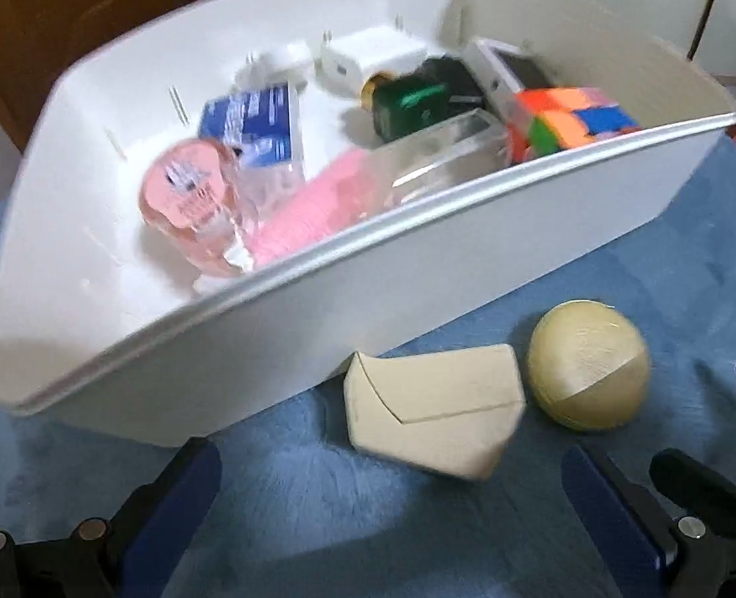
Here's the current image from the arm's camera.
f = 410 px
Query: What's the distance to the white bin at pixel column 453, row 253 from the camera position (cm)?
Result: 10.7 cm, roughly.
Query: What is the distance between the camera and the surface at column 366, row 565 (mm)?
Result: The camera is 119 mm from the surface at column 366, row 565.
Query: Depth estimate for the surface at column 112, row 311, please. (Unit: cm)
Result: 16.6 cm.
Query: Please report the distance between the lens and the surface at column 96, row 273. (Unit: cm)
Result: It's 16.4 cm away.
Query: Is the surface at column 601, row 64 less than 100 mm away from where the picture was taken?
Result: No
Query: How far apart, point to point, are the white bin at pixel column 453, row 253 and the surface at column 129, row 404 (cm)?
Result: About 9.7 cm apart.
